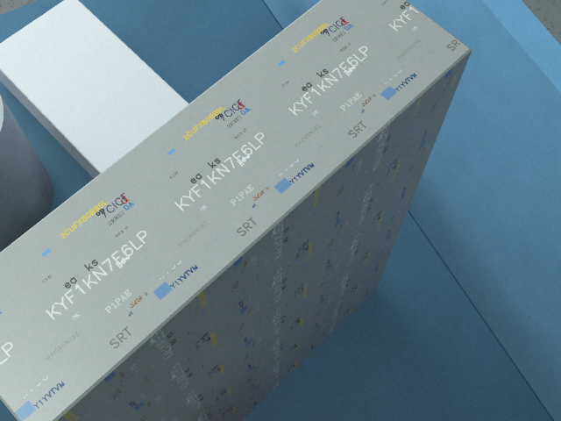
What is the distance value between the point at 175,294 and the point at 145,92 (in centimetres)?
33.6

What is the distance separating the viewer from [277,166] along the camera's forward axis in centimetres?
24.6

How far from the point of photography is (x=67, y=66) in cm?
54.5

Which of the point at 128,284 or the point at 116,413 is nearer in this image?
the point at 128,284

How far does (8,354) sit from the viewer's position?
0.717ft

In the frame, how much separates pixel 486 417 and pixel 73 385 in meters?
0.340

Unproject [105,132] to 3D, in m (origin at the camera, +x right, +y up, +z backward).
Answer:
(-0.125, 0.055, -0.522)

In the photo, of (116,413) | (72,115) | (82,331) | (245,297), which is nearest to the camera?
(82,331)

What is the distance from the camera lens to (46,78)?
541mm

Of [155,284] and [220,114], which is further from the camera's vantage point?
[220,114]

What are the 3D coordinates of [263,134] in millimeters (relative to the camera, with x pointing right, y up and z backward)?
(-6, 26, -251)

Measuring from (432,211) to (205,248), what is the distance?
421mm

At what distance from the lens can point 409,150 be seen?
30.3cm

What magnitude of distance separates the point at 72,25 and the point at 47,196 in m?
0.136

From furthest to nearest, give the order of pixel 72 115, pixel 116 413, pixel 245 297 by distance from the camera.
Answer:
pixel 72 115, pixel 245 297, pixel 116 413

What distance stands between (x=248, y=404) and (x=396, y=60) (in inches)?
10.34

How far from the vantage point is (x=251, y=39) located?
60.5cm

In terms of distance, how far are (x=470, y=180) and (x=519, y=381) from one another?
0.479 ft

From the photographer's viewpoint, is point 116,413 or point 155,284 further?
point 116,413

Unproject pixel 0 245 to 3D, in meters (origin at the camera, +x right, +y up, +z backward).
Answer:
(-0.198, -0.024, -0.516)

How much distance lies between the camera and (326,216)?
0.277m

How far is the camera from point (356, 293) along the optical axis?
0.463 m

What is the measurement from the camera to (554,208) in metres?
0.453
